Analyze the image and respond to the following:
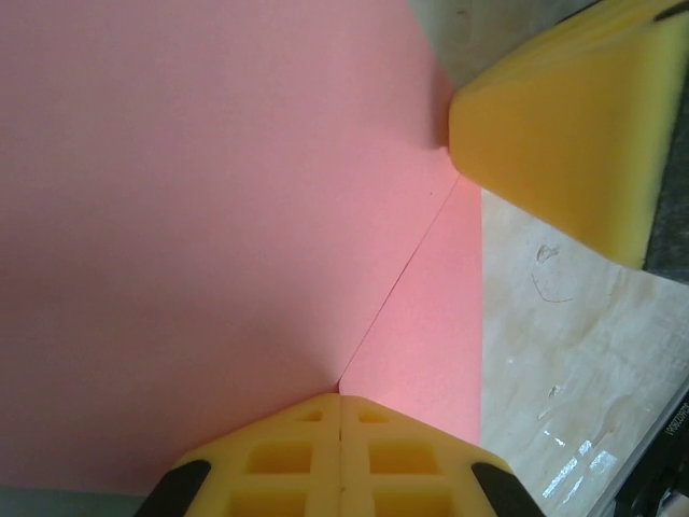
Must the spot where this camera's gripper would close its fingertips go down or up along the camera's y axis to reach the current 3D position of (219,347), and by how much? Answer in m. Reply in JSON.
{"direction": "up", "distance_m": 0.020}

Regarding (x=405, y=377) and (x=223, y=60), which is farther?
(x=405, y=377)

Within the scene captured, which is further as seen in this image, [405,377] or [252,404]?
[405,377]

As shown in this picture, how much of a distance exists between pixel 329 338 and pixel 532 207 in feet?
0.148

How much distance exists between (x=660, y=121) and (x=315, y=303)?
58mm

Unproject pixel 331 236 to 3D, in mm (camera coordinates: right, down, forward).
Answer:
(-1, -5, 79)

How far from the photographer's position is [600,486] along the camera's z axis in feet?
0.877

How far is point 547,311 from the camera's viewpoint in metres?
0.150

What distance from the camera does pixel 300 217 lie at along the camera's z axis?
74 millimetres

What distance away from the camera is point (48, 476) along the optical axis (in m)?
0.061

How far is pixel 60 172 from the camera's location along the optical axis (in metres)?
0.051

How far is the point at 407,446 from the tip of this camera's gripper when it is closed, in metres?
0.025

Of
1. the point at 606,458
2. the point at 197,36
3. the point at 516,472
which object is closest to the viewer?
the point at 197,36

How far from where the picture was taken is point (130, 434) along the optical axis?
66mm

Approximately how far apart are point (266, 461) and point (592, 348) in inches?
6.77

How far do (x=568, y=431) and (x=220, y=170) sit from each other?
0.690 feet

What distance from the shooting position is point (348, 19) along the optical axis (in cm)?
7.1

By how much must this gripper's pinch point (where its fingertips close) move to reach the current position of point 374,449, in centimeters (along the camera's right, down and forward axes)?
(0.5, -0.3, -2.3)

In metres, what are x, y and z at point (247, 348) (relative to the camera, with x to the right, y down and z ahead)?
(-0.016, 0.015, 0.074)

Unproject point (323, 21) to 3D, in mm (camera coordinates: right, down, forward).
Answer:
(-2, -39, 68)

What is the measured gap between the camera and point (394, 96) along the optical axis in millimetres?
81

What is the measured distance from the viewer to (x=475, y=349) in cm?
12.6

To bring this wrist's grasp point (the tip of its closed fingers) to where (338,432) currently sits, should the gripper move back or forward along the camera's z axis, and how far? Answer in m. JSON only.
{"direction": "back", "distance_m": 0.021}

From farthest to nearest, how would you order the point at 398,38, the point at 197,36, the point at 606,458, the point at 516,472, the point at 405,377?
the point at 606,458 → the point at 516,472 → the point at 405,377 → the point at 398,38 → the point at 197,36

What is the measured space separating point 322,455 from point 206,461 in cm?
1.8

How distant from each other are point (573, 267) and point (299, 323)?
0.119 meters

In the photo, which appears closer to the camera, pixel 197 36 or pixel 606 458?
pixel 197 36
